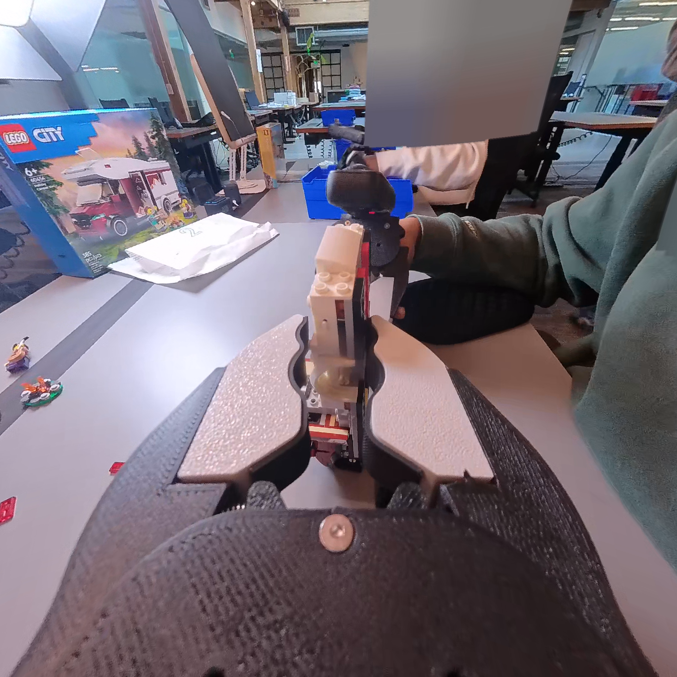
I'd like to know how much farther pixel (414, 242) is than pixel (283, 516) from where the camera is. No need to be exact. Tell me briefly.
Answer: Around 29 cm, I think.
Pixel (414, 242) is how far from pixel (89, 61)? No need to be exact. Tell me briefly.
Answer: It comes to 618 cm.
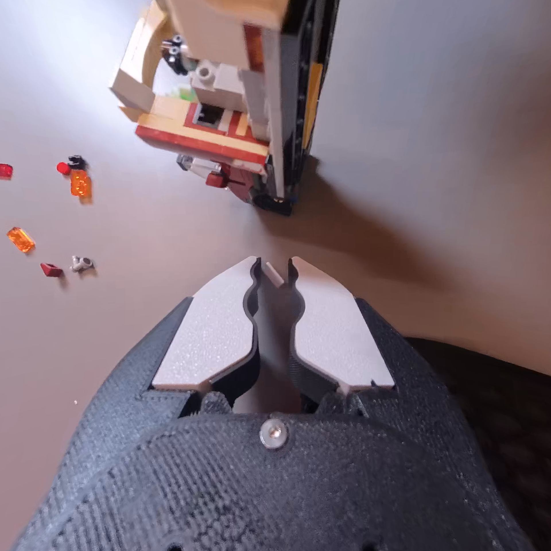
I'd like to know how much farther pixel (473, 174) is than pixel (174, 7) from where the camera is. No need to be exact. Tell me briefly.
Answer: Around 11 cm, I think.
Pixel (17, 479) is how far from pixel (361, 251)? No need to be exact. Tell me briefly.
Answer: It comes to 26 cm.
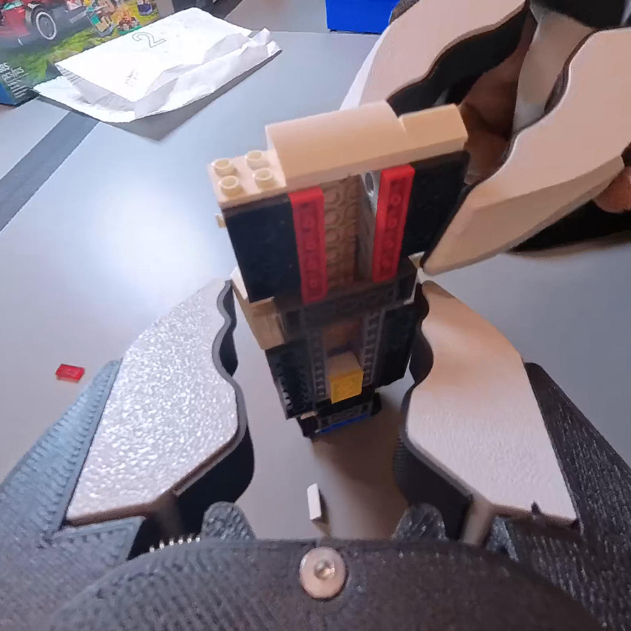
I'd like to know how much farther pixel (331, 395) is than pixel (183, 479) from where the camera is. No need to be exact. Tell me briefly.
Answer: Around 11 cm, I think.
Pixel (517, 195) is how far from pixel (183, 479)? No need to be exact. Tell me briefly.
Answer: It comes to 10 cm.
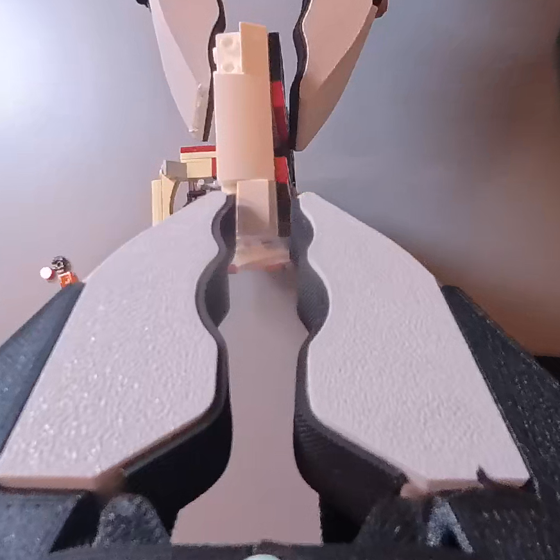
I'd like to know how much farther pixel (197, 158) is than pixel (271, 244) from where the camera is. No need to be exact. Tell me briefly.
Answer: Around 10 cm, I think.
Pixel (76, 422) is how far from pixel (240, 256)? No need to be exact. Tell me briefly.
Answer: It comes to 9 cm.
